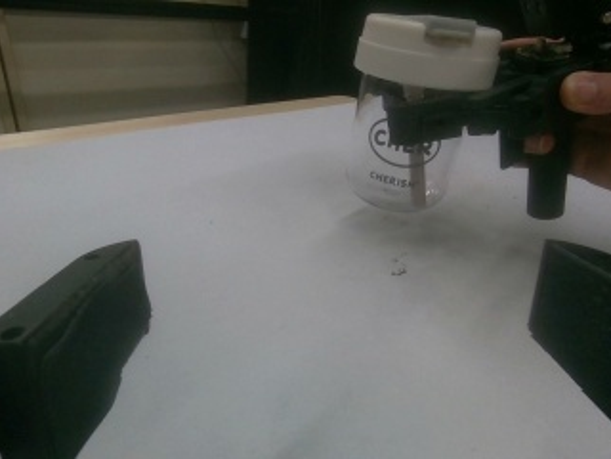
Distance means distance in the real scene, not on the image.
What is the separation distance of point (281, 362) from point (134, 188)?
0.20 m

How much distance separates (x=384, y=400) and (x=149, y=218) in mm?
195

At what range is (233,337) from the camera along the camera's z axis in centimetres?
20.4

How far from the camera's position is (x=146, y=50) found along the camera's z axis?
1538 millimetres

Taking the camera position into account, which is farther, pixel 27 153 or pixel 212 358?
pixel 27 153

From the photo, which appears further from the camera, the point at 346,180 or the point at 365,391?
the point at 346,180

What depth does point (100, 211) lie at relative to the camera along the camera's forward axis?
0.937 ft

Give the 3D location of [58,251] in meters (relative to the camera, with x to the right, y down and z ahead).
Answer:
(-0.148, 0.013, 0.244)

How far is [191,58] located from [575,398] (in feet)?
5.84

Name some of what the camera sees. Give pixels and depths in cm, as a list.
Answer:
- jar (401, 155): 25.8 cm
- lid (426, 50): 21.9 cm

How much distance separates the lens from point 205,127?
0.46 m

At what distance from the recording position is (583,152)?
0.27 meters

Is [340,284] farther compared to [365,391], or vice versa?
[340,284]

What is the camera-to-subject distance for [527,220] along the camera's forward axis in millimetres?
362

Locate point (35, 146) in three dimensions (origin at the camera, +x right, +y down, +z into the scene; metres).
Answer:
(-0.239, -0.073, 0.358)

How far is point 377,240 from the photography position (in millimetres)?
302

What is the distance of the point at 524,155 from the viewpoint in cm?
25.6

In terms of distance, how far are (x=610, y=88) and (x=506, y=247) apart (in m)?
0.14
